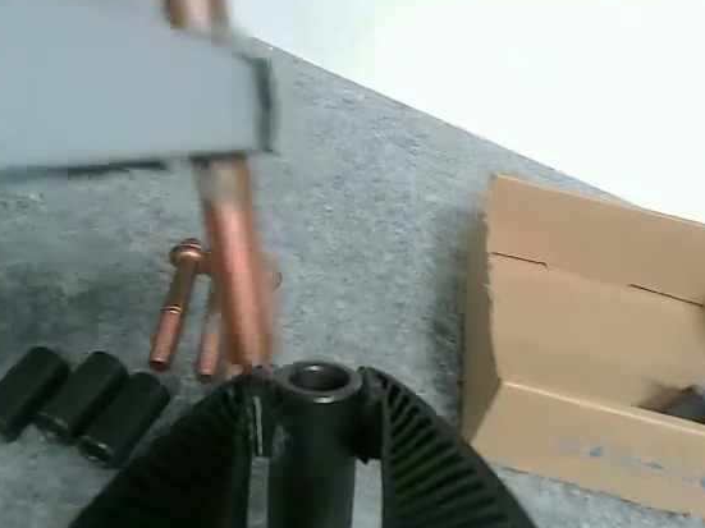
Which one is more in the foreground, the surface at [484, 303] or the surface at [618, 313]? the surface at [484, 303]
Could you estimate how far the surface at [346, 334] is from the camera in cm? Round it. about 28 cm
At what distance from the camera does the surface at [342, 377] appear in cm? Round it. about 11 cm
